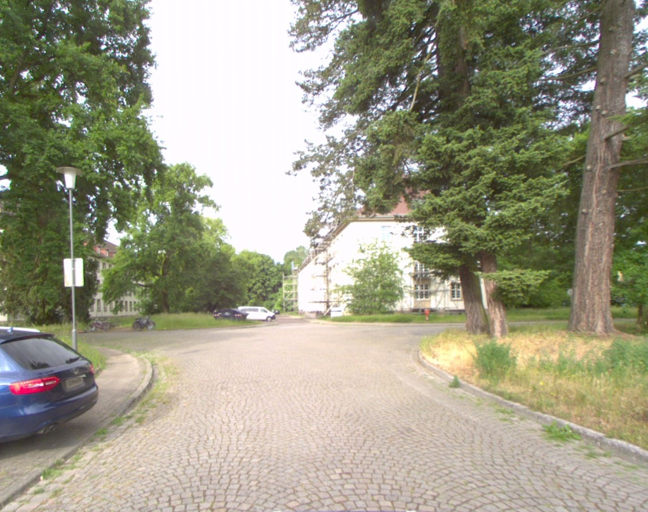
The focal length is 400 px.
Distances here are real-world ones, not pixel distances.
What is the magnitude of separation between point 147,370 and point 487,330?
1151 centimetres

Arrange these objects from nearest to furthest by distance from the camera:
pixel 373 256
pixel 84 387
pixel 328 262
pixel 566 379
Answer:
pixel 84 387 → pixel 566 379 → pixel 373 256 → pixel 328 262

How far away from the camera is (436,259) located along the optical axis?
13382 mm

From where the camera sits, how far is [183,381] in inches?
351

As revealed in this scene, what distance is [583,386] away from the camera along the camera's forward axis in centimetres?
664

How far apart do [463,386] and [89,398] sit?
686 centimetres

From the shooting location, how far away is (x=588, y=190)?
12.8m

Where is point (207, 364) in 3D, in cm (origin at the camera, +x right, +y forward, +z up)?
(-363, 1153, -333)

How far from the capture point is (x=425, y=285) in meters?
48.9

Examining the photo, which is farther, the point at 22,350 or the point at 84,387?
the point at 84,387

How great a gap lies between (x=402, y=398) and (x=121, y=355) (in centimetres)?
1174

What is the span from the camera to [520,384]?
7.24 m

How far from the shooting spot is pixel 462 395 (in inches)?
302

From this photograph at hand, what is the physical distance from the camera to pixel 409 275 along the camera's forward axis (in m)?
48.8

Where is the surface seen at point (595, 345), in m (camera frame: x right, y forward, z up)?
(6.87, 10.80, -2.36)

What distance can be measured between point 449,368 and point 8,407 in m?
9.08

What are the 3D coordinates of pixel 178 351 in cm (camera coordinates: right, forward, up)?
(-613, 1555, -394)

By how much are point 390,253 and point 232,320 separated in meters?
17.9

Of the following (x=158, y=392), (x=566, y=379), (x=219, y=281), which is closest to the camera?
(x=566, y=379)

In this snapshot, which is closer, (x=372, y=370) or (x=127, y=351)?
(x=372, y=370)

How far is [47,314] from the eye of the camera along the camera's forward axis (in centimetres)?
3391

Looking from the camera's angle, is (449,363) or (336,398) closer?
(336,398)

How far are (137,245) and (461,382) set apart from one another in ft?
172
